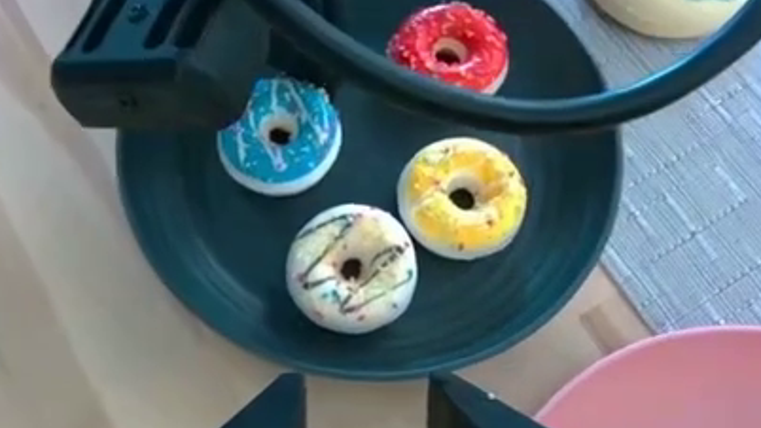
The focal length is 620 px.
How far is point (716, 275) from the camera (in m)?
0.253
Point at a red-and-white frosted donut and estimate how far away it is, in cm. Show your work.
Position in the image: (447, 42)
Edge pixels: (403, 23), (508, 62)
Apparent span = sqrt((508 - 403)**2 + (62 - 23)**2) = 112 px
Real span ~ 4.6 cm
Depth = focal length * real span / apparent span = 620 * 4.6 / 112 = 25.5 cm
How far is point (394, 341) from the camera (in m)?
0.232
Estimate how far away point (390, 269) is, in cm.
22.5
